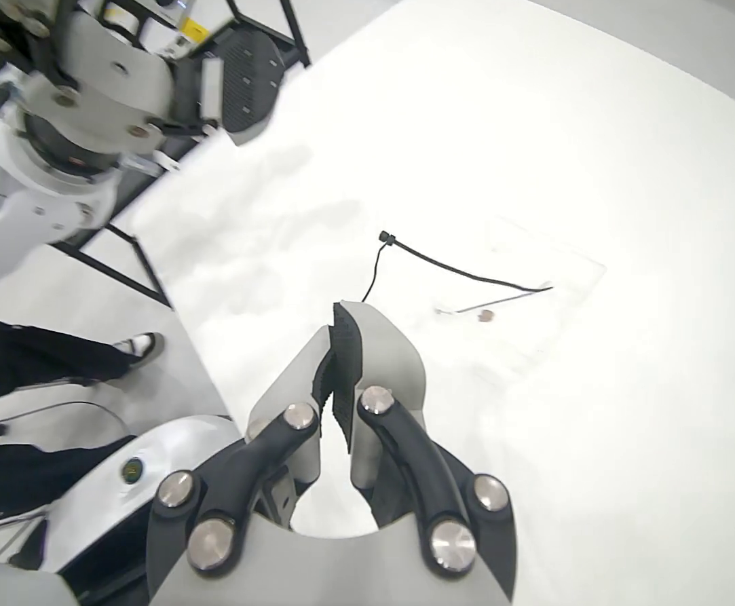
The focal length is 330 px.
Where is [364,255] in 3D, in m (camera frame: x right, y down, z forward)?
(-0.006, -0.044, 0.338)

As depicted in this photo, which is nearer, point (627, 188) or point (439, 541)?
point (439, 541)

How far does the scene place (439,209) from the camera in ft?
1.12

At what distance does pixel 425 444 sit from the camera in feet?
0.24

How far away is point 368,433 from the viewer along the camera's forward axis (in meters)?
0.08

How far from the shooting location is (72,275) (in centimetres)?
123.3

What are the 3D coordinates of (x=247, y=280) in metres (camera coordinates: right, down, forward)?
(-0.134, -0.020, 0.353)

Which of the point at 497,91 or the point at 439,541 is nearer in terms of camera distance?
the point at 439,541

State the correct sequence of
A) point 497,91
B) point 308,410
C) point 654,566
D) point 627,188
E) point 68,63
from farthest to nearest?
point 497,91
point 627,188
point 654,566
point 68,63
point 308,410

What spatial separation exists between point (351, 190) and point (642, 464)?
1.153ft

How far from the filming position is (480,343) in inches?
11.26

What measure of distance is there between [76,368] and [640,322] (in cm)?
105.3

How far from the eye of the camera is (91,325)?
1.12m

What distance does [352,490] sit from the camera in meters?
0.26

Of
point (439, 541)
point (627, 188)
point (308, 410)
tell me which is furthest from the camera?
point (627, 188)

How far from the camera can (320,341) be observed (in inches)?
4.44

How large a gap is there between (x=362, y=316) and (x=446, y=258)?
23.2 cm

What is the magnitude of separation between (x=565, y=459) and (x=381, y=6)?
2.11 m

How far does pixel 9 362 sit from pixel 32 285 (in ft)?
3.37

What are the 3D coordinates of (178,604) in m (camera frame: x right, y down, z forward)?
(-0.031, 0.049, 0.048)

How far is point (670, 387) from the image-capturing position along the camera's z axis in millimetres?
250

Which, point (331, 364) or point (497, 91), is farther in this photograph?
point (497, 91)

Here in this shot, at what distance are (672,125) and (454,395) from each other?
36.6 cm
